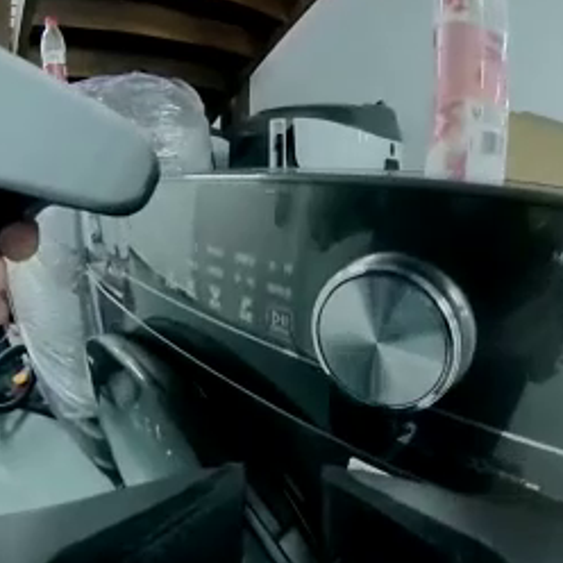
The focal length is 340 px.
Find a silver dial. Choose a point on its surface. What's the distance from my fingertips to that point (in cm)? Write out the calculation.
Where the fingertips would meet: pixel (259, 461), depth: about 10.7 cm
Silver dial: pixel (393, 328), depth: about 12.7 cm
Forward = object depth - fingertip depth = 12.7 - 10.7 = 2.0 cm
Right of the fingertips: about 5.0 cm
Down from the fingertips: about -4.2 cm
Total distance = sqrt(forward^2 + right^2 + down^2) = sqrt(2.0^2 + 5.0^2 + (-4.2)^2) = 6.8 cm
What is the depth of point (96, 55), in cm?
127.9
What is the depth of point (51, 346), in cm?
81.6
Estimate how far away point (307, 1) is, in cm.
140.2
